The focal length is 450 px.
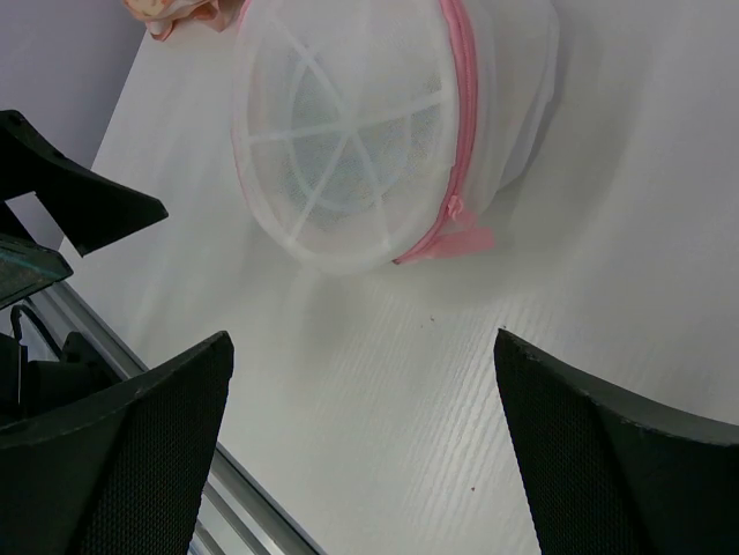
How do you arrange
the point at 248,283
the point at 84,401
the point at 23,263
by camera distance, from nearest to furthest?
the point at 84,401, the point at 23,263, the point at 248,283

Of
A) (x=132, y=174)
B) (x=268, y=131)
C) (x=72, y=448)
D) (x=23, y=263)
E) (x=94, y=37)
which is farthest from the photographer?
(x=94, y=37)

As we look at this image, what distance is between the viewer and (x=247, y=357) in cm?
37.1

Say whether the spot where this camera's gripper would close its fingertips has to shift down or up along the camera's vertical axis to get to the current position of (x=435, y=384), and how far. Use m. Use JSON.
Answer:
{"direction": "down", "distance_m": 0.042}

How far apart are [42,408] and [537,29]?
1.721 feet

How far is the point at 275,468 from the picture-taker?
328 millimetres

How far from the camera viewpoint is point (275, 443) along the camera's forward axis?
13.12 inches

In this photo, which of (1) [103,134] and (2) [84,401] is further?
(1) [103,134]

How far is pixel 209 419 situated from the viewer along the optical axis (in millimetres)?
126

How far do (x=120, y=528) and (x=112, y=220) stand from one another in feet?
0.85

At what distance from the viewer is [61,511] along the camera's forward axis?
0.07 m

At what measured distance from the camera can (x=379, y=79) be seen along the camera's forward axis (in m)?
0.21

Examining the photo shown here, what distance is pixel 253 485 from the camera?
338 mm

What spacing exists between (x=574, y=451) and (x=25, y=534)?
3.75 inches

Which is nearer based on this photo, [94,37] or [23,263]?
[23,263]

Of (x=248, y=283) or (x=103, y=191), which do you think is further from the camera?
(x=248, y=283)

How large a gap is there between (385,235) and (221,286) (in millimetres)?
245

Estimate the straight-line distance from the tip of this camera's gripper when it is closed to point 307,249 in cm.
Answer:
11.0

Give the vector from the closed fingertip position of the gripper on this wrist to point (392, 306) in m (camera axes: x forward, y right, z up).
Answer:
(0.149, 0.018, 0.002)

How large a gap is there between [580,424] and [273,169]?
221mm

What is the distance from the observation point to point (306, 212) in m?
0.25

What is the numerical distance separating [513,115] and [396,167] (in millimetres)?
78

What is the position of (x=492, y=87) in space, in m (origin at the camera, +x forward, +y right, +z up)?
(0.195, 0.054, 0.083)

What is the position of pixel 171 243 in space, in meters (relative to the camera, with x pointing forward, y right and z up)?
(0.477, -0.208, 0.037)

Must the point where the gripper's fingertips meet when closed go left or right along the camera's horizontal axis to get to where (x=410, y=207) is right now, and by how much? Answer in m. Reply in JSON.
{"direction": "right", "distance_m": 0.021}

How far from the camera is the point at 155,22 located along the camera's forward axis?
1.951 feet

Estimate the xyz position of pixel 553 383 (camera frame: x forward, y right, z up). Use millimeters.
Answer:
(103, 43, -24)
